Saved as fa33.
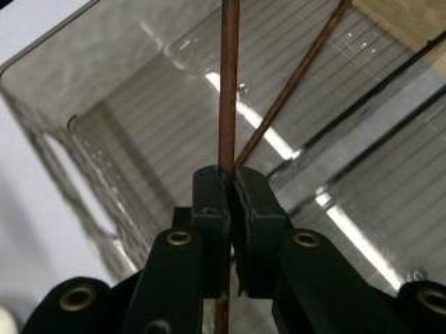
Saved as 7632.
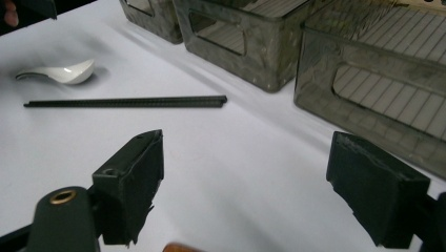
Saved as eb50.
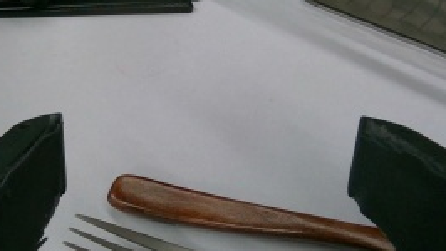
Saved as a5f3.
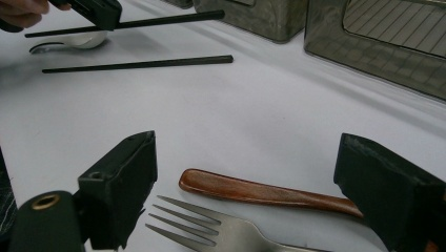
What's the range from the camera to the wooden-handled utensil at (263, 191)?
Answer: Around 13.7cm.
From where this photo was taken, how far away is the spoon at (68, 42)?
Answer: Around 30.1cm.
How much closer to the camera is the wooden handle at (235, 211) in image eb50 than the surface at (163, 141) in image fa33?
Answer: 8.7cm.
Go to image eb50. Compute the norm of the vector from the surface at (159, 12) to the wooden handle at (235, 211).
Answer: Around 14.6cm.
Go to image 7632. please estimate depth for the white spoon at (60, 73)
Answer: Around 29.2cm.
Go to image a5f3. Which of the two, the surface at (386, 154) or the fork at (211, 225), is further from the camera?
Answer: The fork at (211, 225).
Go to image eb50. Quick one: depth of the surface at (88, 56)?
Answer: Around 21.3cm.
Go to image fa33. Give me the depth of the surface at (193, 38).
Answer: Around 25.3cm.
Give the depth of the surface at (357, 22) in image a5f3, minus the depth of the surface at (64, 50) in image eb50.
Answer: -3.3cm.
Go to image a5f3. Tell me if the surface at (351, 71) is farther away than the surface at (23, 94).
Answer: No.
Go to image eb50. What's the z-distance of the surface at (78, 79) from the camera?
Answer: Around 20.2cm.
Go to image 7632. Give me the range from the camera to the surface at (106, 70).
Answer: Around 30.4cm.
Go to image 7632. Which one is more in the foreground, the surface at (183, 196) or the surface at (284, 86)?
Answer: The surface at (183, 196).
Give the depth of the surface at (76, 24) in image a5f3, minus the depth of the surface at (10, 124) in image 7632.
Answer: 10.3cm.
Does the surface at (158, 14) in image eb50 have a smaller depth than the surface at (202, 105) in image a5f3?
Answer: No.
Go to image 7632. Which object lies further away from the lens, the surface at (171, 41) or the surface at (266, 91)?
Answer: The surface at (171, 41).
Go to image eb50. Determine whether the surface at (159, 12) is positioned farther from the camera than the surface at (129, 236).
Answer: Yes.
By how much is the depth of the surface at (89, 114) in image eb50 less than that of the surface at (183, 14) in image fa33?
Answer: 5.3cm.
